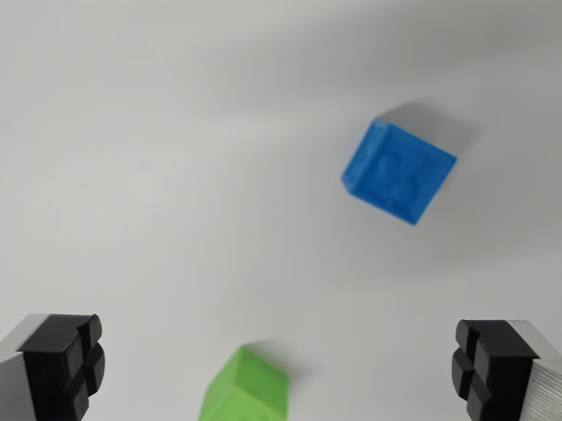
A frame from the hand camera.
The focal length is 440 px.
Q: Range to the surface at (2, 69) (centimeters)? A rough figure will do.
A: 34 cm
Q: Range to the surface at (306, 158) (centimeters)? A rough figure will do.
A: 36 cm
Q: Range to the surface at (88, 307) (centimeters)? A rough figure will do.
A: 39 cm
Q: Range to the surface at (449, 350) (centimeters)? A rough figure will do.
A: 40 cm
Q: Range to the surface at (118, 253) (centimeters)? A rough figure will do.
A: 38 cm
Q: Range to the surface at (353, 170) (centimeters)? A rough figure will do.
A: 34 cm
